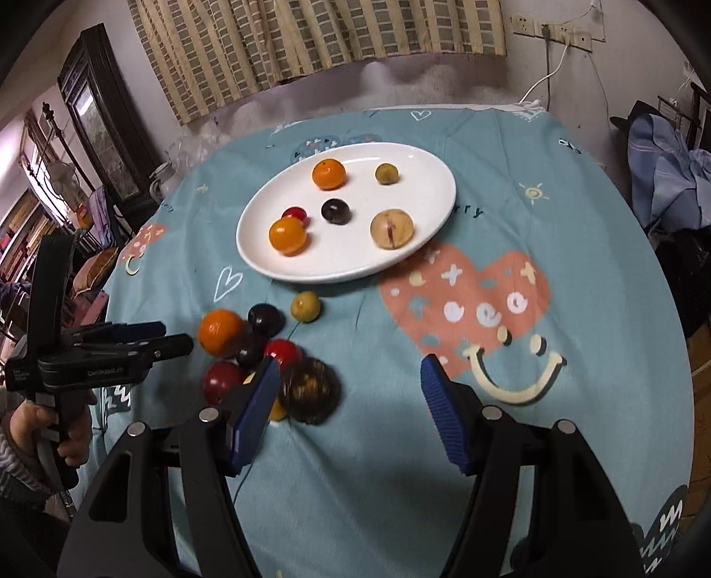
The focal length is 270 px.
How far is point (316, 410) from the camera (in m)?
0.171
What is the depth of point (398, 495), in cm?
13.7
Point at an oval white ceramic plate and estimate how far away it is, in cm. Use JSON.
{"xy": [426, 186], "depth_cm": 29.6}
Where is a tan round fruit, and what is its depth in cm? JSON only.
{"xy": [392, 229], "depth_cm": 23.8}
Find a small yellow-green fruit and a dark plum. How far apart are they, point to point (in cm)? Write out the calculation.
Small yellow-green fruit: pixel (385, 173), depth ≈ 31.5 cm
Dark plum: pixel (336, 211), depth ≈ 28.8 cm
Offset across the image ≈ 8.4 cm
Depth offset = 31.5 − 28.8 = 2.7 cm
Straight-line distance = √(offset across the image² + depth offset²) = √(8.4² + 2.7²) = 8.8 cm
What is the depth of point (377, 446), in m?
0.163
